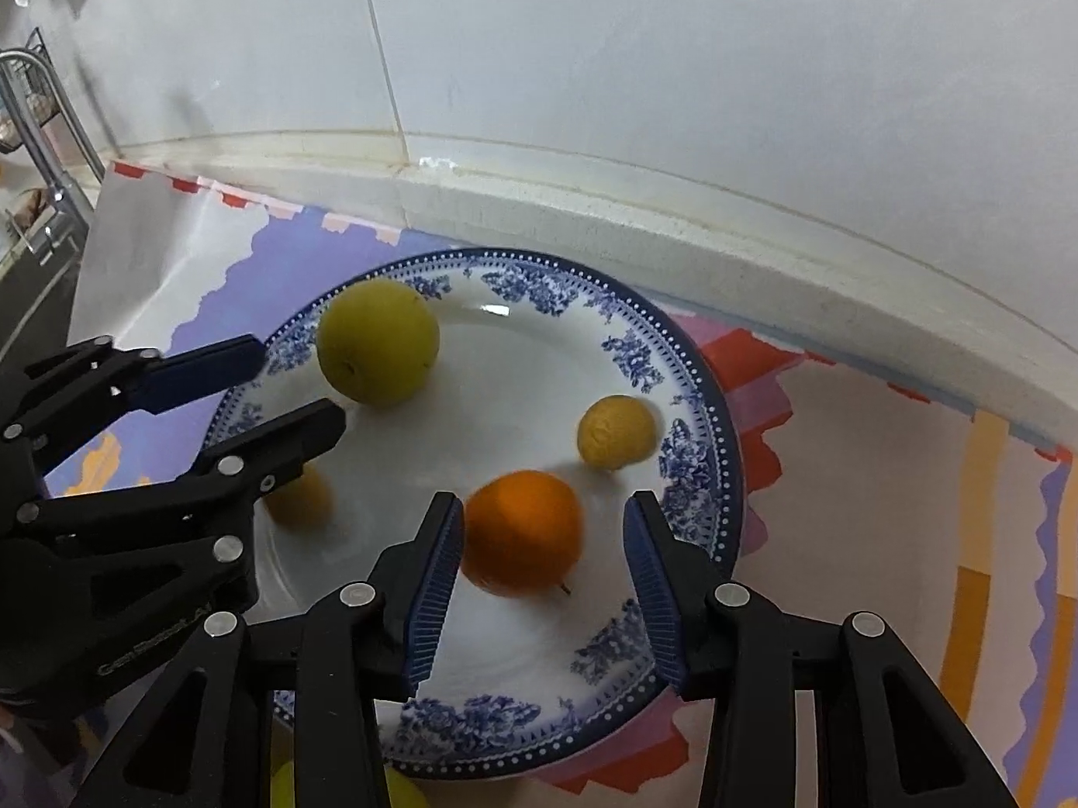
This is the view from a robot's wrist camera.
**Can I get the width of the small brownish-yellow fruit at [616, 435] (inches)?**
1.1 in

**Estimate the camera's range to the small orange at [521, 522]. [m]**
0.108 m

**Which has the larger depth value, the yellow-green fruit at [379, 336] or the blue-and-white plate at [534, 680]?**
The yellow-green fruit

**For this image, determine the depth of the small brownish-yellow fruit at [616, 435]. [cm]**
15.5 cm

